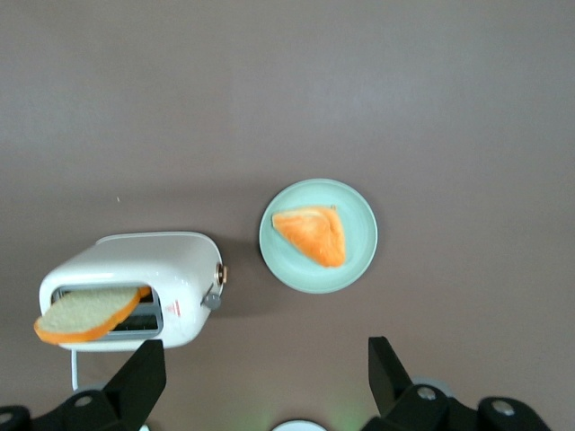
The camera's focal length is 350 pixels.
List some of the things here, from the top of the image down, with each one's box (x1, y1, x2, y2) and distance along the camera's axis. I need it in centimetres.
- light green plate: [260, 179, 377, 294]; 61.8 cm
- bread slice: [272, 206, 346, 268]; 56.5 cm
- white toaster: [40, 232, 227, 352]; 47.6 cm
- bread slice: [34, 286, 151, 344]; 42.9 cm

